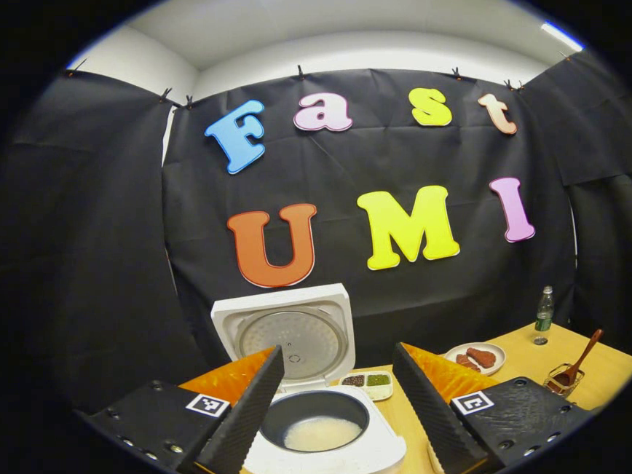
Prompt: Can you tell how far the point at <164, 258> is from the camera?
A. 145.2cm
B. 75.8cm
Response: B

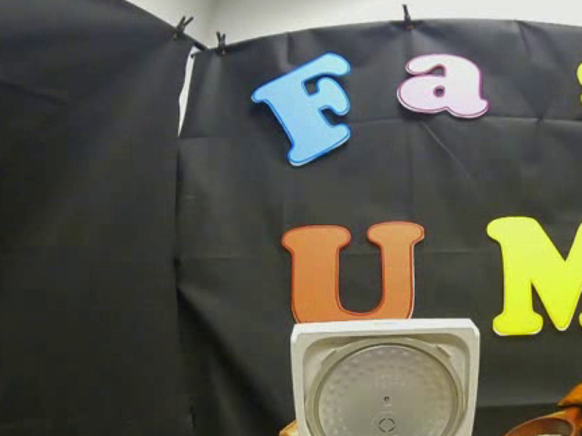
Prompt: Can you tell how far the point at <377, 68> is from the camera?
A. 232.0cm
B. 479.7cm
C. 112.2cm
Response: C

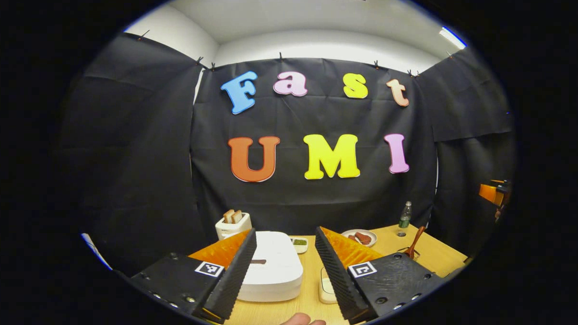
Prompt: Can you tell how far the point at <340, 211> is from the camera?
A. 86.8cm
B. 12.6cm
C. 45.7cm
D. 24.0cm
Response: A

